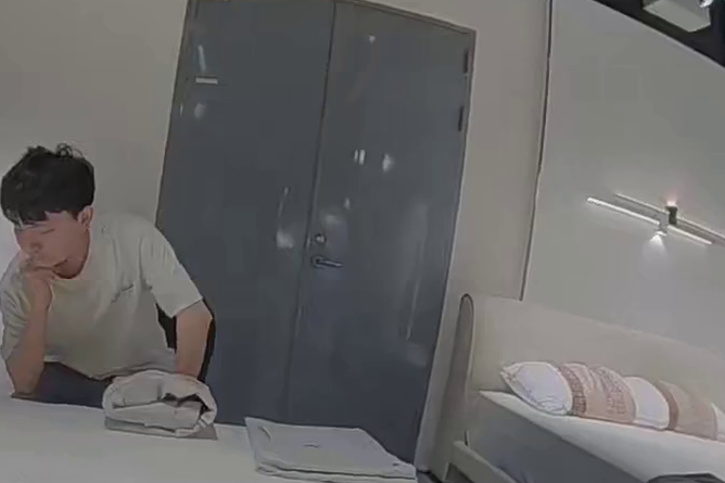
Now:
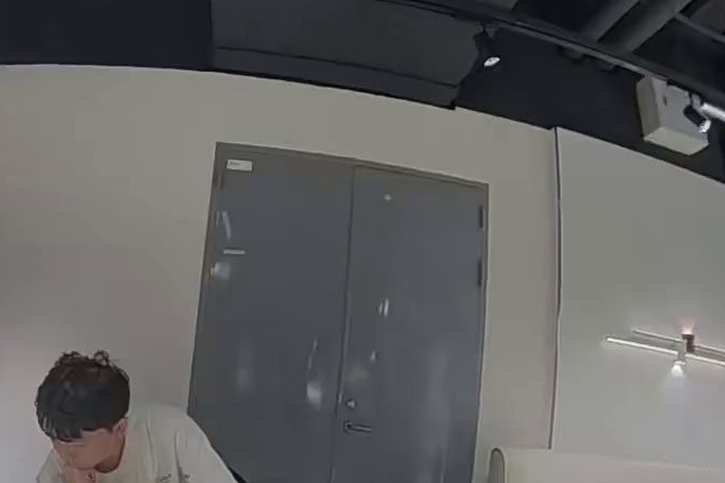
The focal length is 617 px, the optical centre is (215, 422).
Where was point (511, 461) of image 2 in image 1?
[481, 309]
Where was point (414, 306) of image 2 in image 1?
[390, 145]
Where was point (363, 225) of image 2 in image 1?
[342, 60]
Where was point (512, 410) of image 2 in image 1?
[486, 258]
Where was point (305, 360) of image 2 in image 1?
[276, 207]
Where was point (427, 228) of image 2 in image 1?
[409, 70]
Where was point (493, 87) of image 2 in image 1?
out of view
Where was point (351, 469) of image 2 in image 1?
[318, 304]
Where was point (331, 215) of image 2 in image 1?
[309, 48]
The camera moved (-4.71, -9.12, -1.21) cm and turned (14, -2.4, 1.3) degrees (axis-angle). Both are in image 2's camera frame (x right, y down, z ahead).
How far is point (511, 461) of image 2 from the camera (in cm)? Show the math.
Same point in image 1: (481, 309)
Lens distortion: too large to triangulate
Estimated depth ≈ 272.7 cm
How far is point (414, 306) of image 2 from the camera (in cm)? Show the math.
Same point in image 1: (390, 145)
Lens distortion: too large to triangulate
Estimated depth ≈ 291.8 cm
